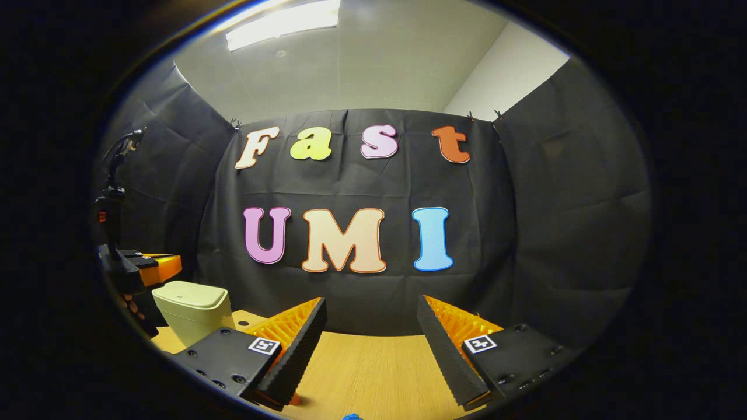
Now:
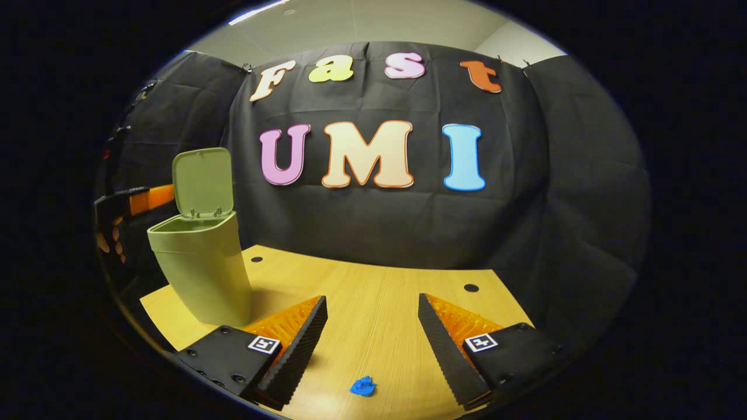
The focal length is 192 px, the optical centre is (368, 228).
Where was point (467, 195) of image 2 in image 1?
[436, 274]
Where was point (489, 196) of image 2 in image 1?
[457, 272]
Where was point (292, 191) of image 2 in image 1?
[275, 270]
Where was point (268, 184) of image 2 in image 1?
[252, 260]
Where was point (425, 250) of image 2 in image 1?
[400, 325]
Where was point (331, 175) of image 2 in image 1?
[310, 261]
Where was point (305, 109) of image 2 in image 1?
[286, 190]
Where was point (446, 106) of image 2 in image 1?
[416, 188]
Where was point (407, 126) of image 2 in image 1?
[380, 214]
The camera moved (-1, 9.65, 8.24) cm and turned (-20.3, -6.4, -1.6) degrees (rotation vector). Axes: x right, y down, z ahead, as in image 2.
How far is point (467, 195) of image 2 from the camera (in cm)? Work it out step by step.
Same point in image 1: (436, 274)
Lens distortion: too large to triangulate
Estimated depth ≈ 61.2 cm
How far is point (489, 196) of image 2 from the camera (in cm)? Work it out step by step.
Same point in image 1: (457, 272)
Lens distortion: too large to triangulate
Estimated depth ≈ 59.6 cm
